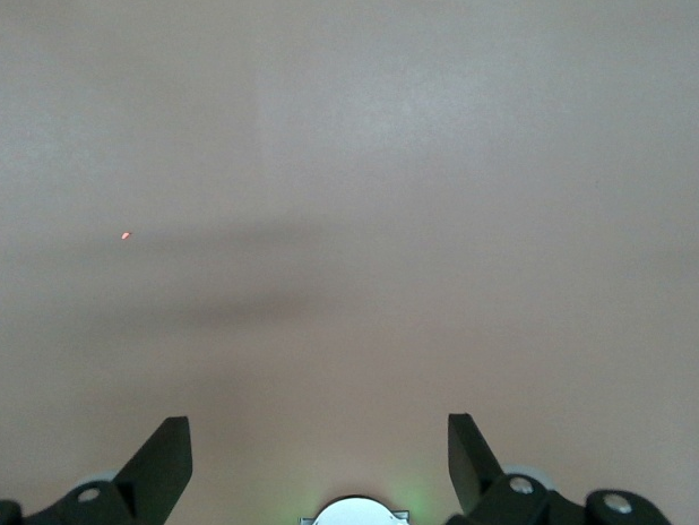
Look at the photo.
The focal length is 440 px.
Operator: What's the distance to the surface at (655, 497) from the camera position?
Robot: I'd say 75.4 centimetres.
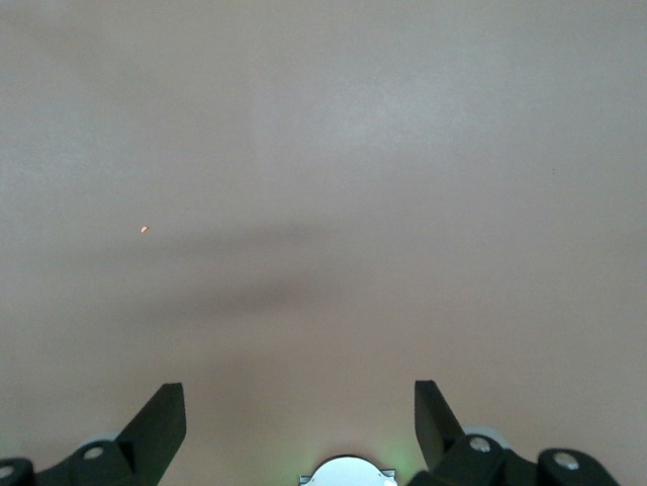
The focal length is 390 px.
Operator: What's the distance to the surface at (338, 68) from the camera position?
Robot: I'd say 59.6 centimetres.
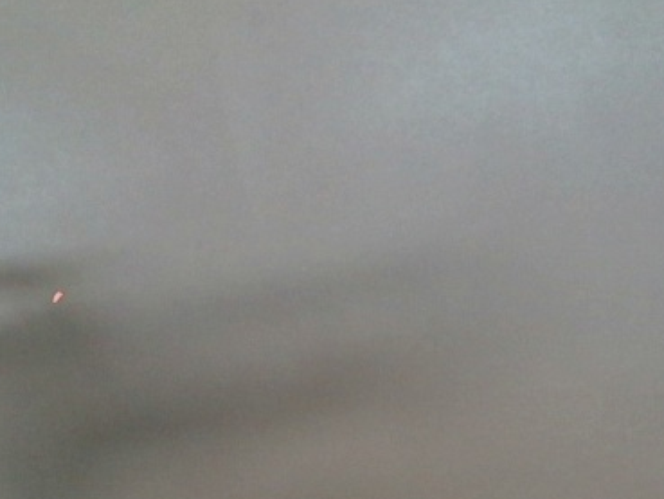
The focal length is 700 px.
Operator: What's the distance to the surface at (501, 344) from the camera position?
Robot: I'd say 64.2 centimetres.
